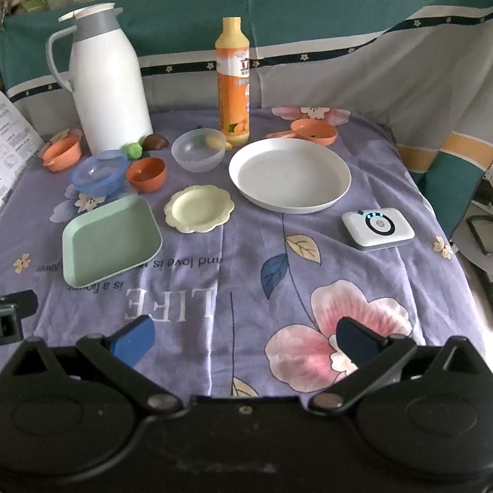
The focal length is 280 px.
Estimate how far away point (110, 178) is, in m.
0.390
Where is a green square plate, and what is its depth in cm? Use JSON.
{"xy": [111, 241], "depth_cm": 36.3}
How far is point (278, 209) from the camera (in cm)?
37.5
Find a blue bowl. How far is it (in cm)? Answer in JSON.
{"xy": [100, 173], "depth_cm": 44.4}
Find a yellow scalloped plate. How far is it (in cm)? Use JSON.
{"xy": [199, 208], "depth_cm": 39.8}
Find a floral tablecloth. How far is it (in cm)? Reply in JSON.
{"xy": [196, 288], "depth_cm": 31.1}
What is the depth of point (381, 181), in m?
0.426
